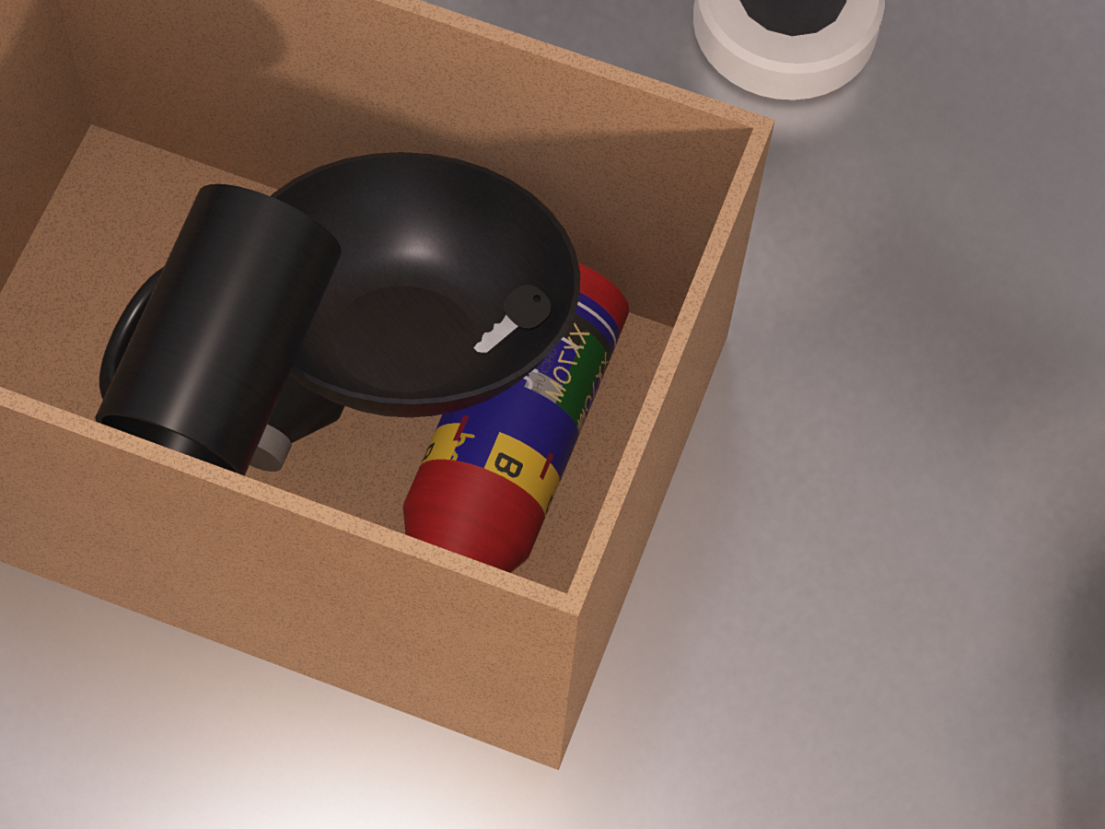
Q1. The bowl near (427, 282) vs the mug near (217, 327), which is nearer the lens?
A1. the mug

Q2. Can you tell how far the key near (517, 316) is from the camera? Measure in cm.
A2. 119 centimeters

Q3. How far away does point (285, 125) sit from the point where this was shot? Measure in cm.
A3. 129 centimeters

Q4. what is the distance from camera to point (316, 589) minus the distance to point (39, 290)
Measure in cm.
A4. -21 centimeters

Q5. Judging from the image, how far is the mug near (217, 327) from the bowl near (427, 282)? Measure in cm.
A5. 19 centimeters

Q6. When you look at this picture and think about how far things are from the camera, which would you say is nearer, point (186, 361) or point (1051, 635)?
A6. point (186, 361)

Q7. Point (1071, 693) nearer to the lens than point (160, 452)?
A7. no

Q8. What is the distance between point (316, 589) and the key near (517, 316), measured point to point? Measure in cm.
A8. 17 centimeters

